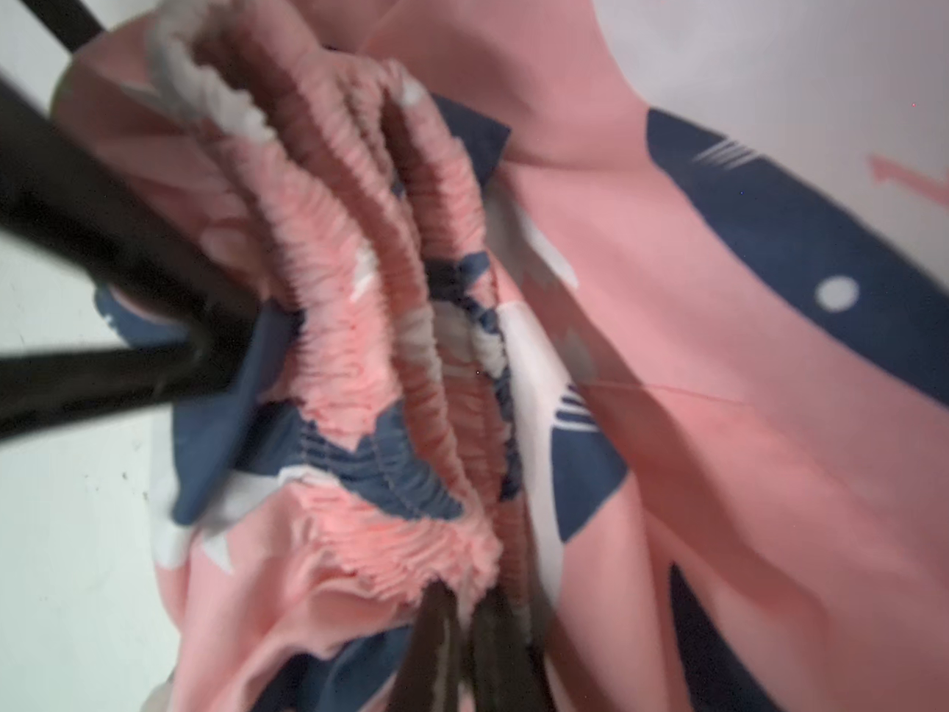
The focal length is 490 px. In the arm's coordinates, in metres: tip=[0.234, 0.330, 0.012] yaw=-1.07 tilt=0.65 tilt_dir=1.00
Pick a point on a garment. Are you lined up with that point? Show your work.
Garment: pixel (819, 95)
Spot straight below the gripper: (464, 593)
Error right in the image ≈ 0.066 m
Error up in the image ≈ 0.087 m
Image right, in the arm's axes = (cos(yaw), sin(yaw)) = (cos(-1.07), sin(-1.07)) = (0.480, -0.877)
Image up, in the arm's axes = (-sin(yaw), cos(yaw)) = (0.877, 0.480)
Move = error right × image right + error up × image up = 0.066 × (0.480, -0.877) + 0.087 × (0.877, 0.480) = (0.108, -0.016) m
Goal = tip + move = (0.234, 0.330) + (0.108, -0.016) = (0.342, 0.314) m
Distance to move = √(0.108² + (-0.016)²) = 0.109 m
Lined up (within 0.02 m)? 0.109 ≥ 0.02, so no
